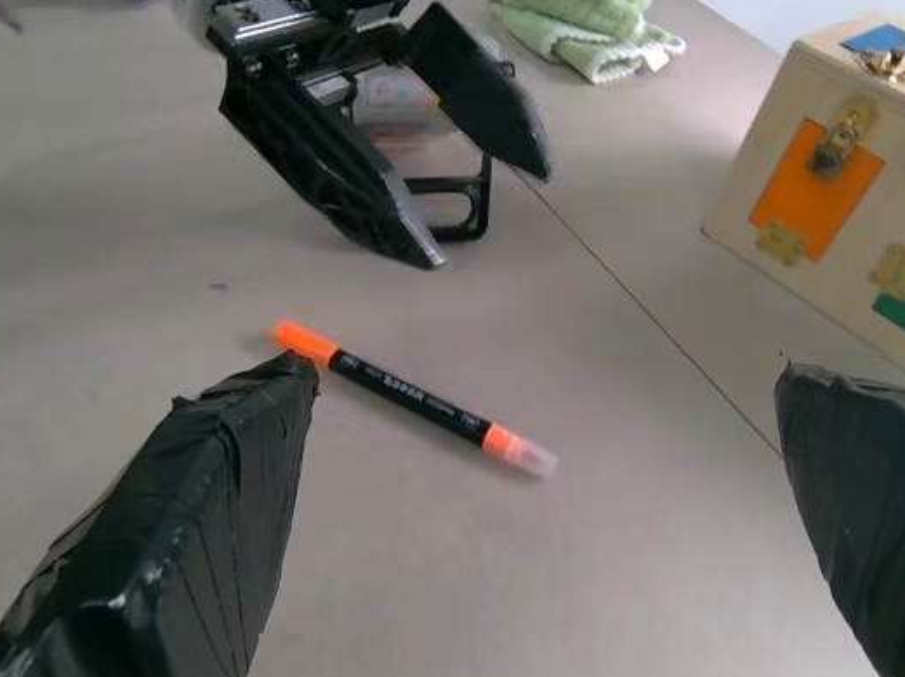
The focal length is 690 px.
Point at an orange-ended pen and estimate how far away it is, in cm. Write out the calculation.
Position in the image: (490, 436)
Edge pixels: (275, 329), (553, 468)
Span in the image = sqrt((553 - 275)^2 + (468 - 329)^2) = 311 px
Real span ≈ 14.4 cm
Distance = focal length * real span / span in the image = 690 * 14.4 / 311 = 31.9 cm
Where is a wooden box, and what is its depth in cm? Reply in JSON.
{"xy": [881, 193], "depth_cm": 35.0}
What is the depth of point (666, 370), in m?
0.35
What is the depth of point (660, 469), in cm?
31.0
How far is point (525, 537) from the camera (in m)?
0.28
